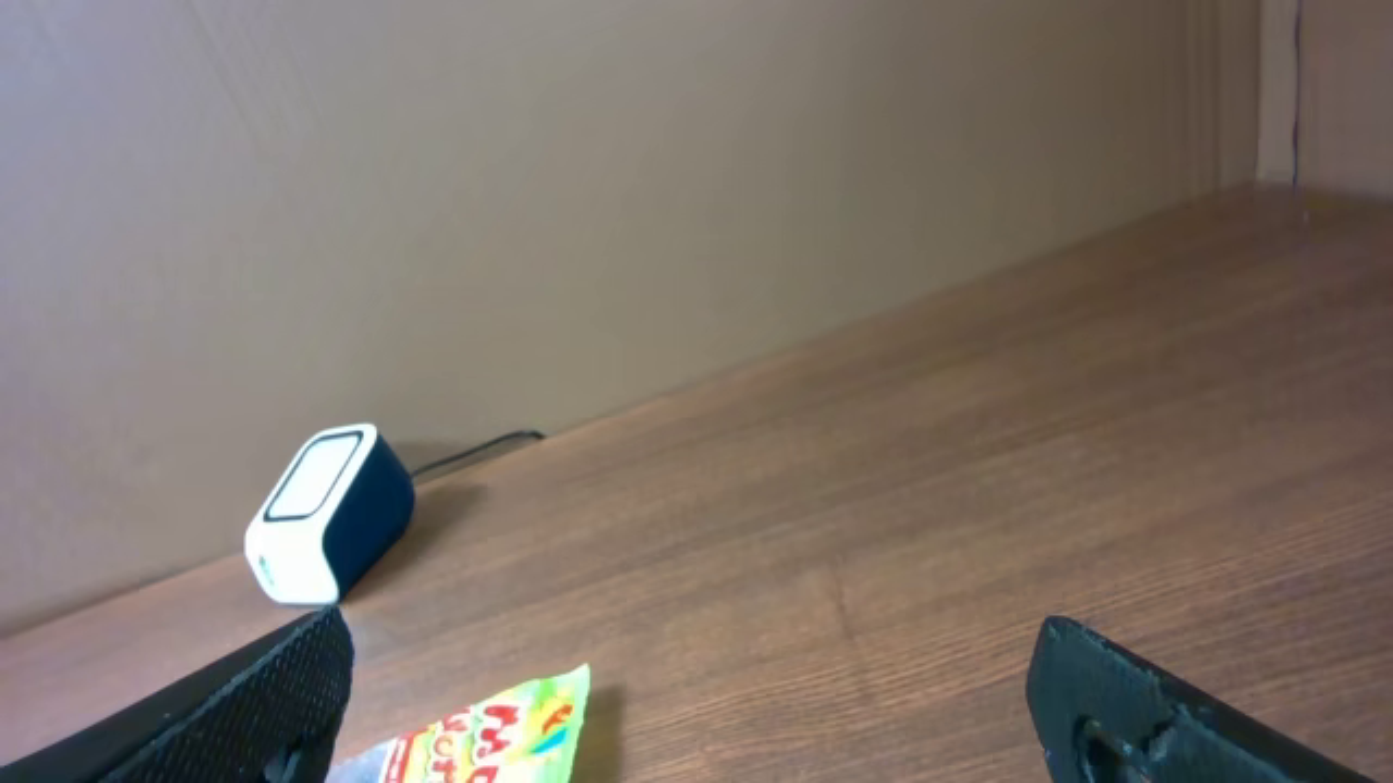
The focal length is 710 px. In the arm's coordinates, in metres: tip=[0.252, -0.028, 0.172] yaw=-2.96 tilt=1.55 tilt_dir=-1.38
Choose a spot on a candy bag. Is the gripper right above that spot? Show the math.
Candy bag: pixel (501, 742)
Spot straight below the gripper: below the picture
Gap right in the picture ≈ -0.145 m
Gap up in the picture ≈ 0.140 m
Picture right, in the arm's axes = (cos(yaw), sin(yaw)) = (cos(-2.96), sin(-2.96)) = (-0.984, -0.181)
Picture up, in the arm's axes = (-sin(yaw), cos(yaw)) = (0.181, -0.984)
Move = gap right · picture right + gap up · picture up = -0.145 · (-0.984, -0.181) + 0.140 · (0.181, -0.984) = (0.168, -0.112) m
New position = tip + move = (0.252, -0.028) + (0.168, -0.112) = (0.420, -0.140) m
Distance to move = √(0.168² + (-0.112)²) = 0.202 m
Lined up (within 0.02 m)? 0.202 ≥ 0.02, so no
